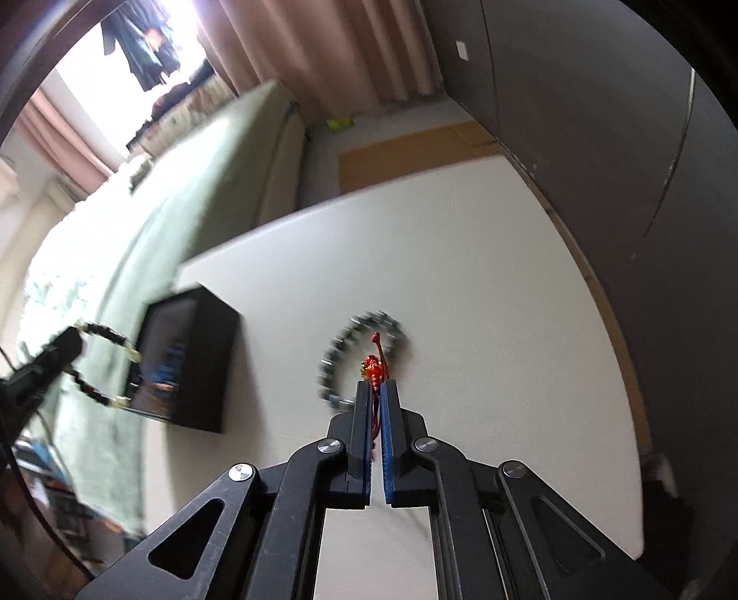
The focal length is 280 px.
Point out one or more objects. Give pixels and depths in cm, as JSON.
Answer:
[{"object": "black box", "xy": [193, 360], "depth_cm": 19.3}]

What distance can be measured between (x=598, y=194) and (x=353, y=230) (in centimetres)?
58.5

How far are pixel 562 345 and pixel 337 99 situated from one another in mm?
1575

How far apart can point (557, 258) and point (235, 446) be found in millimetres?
295

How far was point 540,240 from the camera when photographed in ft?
0.62

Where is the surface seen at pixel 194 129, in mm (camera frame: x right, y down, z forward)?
(-992, -1056, 1098)

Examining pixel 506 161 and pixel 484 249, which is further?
pixel 506 161

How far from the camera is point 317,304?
0.771ft

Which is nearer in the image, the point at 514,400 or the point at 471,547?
the point at 471,547

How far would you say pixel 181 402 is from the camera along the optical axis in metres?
0.17

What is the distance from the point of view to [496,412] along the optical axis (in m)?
0.15

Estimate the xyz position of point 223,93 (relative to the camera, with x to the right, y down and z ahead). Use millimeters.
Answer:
(-823, -1250, 1052)

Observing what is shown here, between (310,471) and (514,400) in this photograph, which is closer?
(310,471)

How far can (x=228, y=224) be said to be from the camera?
0.52 m

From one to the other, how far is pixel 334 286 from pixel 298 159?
3.484ft

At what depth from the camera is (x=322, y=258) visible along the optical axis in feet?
0.84

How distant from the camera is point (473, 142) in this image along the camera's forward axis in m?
0.93

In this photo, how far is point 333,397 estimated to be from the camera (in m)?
0.19
